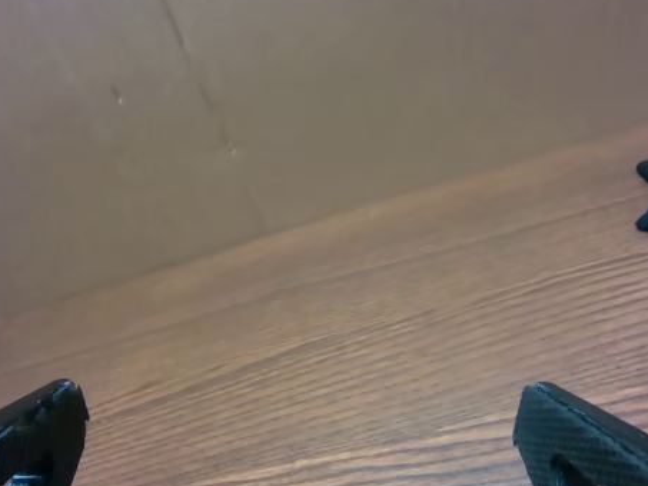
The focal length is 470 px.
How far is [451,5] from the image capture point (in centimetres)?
52.0

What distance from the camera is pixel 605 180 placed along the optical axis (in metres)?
0.49

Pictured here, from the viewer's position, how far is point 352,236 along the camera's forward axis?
1.855 ft

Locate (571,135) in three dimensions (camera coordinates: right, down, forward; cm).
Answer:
(31.3, -13.8, 60.0)

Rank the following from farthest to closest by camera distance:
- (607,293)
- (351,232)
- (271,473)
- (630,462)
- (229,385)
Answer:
(351,232), (229,385), (607,293), (271,473), (630,462)

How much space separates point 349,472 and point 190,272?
1.311ft

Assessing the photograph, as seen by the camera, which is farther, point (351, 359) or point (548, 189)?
point (548, 189)

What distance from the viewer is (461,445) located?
283 mm

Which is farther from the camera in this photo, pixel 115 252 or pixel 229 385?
pixel 115 252

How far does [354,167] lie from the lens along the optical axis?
1.991 ft

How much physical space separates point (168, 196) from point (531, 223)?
0.44 meters

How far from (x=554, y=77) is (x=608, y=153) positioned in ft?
0.36

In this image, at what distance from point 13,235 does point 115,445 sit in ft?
1.33

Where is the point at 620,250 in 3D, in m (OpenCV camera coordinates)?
(0.243, 0.006, 0.392)

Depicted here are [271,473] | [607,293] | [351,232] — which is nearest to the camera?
[271,473]

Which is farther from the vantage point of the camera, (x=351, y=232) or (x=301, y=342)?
(x=351, y=232)

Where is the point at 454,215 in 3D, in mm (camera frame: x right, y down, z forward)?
(147, -32, 533)

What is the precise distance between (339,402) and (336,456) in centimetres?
4.5

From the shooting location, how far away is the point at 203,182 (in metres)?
0.61

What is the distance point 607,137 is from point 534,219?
0.20 meters

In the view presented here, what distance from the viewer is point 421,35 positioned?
20.99 inches

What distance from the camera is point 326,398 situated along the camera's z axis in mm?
349

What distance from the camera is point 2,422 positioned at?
7.0cm
